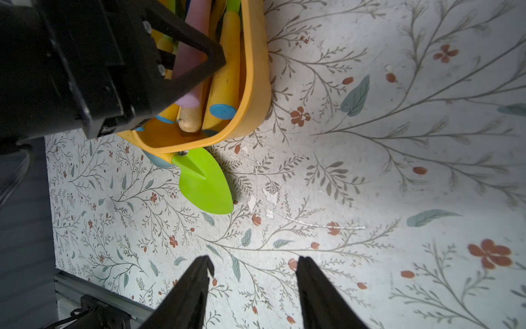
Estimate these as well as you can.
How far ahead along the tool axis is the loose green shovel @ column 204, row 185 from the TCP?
Approximately 5.6 inches.

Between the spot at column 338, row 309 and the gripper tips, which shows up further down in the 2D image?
The spot at column 338, row 309.

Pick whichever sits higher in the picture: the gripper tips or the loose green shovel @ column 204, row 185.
The loose green shovel @ column 204, row 185.

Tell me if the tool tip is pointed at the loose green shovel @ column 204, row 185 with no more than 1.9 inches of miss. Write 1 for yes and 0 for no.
0

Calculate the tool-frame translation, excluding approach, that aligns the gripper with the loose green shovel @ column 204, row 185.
Left by 2.7 inches, down by 1.9 inches.

